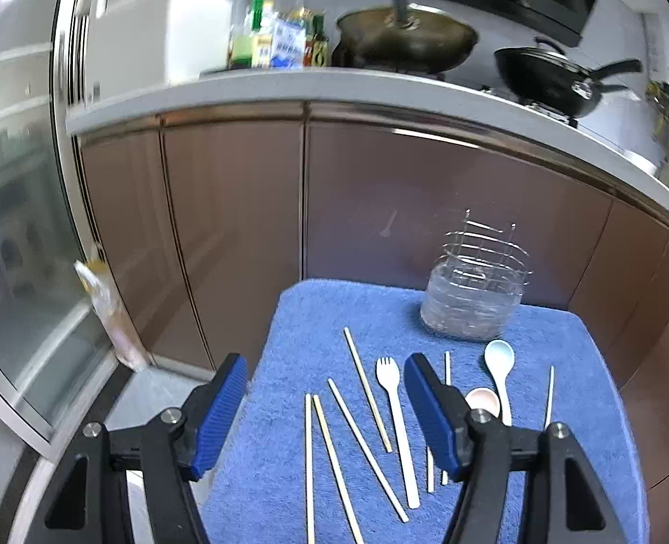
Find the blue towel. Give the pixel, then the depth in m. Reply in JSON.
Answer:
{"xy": [569, 340], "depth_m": 0.393}

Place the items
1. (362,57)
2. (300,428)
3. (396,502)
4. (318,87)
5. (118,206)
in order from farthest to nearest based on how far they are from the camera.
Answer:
(362,57)
(118,206)
(318,87)
(300,428)
(396,502)

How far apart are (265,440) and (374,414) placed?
0.122 meters

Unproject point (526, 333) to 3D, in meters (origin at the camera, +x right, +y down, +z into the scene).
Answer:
(0.325, 0.102, 0.410)

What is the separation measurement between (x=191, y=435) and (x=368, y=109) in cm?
39.8

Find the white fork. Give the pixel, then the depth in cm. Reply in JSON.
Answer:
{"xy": [397, 430], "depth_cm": 27.8}

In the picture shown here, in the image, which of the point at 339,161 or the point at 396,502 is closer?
the point at 396,502

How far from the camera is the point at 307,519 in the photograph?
0.194m

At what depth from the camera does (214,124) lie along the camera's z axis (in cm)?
38.2

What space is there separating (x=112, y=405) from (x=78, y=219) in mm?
581

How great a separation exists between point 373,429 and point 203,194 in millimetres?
436

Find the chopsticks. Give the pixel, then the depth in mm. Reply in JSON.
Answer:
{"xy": [364, 444], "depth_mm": 266}

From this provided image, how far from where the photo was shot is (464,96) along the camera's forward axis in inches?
12.27

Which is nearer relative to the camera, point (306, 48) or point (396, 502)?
point (396, 502)

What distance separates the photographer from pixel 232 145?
400mm

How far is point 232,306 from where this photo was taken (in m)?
0.585

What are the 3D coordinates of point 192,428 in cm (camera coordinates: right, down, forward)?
(-4.0, 4.5, 6.8)

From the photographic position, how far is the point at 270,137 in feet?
1.277

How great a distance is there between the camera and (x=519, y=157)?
0.347m

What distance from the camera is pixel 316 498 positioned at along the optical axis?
215 mm
